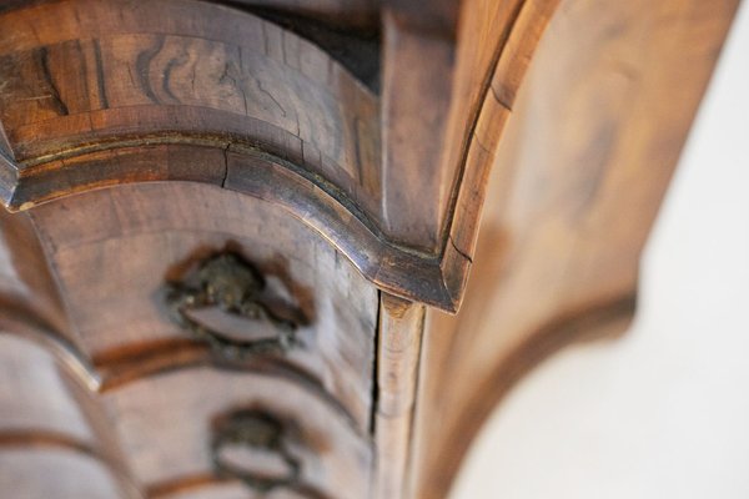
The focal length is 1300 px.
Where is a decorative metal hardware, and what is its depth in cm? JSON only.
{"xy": [231, 300], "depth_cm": 72.6}
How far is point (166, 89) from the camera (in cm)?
63.4
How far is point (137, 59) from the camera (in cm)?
61.9
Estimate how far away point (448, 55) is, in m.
0.545
